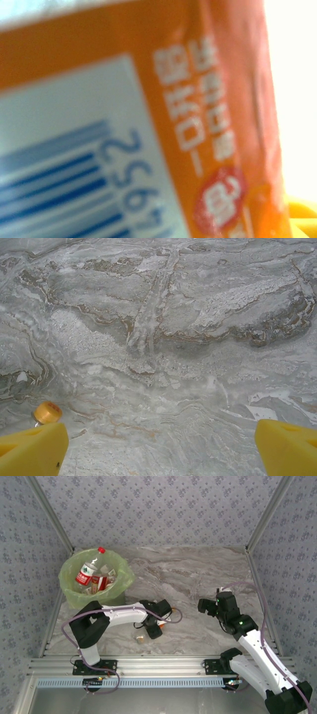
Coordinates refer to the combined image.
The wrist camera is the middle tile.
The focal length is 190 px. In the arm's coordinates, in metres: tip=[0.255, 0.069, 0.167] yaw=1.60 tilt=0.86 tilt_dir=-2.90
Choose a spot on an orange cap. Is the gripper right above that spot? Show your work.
Orange cap: pixel (47, 413)
Going straight down, the gripper lands at: (191, 433)
Error right in the picture ~ -0.164 m
Error up in the picture ~ 0.025 m
Picture right, in the arm's axes = (cos(yaw), sin(yaw)) = (cos(1.60), sin(1.60)) = (-0.029, 1.000)
Picture up, in the arm's axes = (-sin(yaw), cos(yaw)) = (-1.000, -0.029)
Move = error right * picture right + error up * picture up = -0.164 * (-0.029, 1.000) + 0.025 * (-1.000, -0.029) = (-0.020, -0.165) m
Goal = tip + move = (0.255, 0.069) + (-0.020, -0.165) = (0.235, -0.096) m
Length of the move = sqrt((-0.020)**2 + (-0.165)**2) = 0.166 m
Lined up (within 0.02 m)? 0.166 >= 0.02, so no
